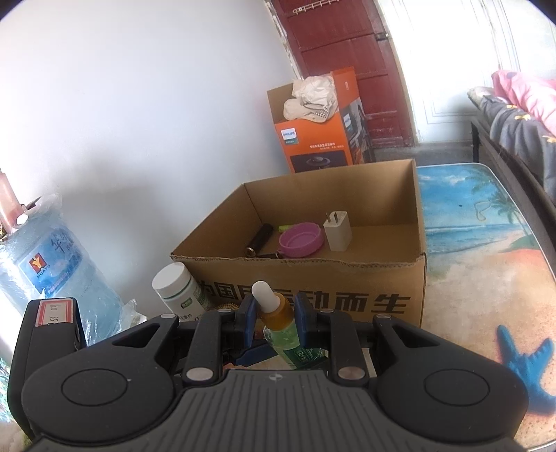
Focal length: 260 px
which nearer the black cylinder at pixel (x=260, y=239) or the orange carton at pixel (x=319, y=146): the black cylinder
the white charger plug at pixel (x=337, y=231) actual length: 62 mm
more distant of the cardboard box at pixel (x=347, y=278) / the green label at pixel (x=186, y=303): the green label
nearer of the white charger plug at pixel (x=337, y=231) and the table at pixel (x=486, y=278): the table
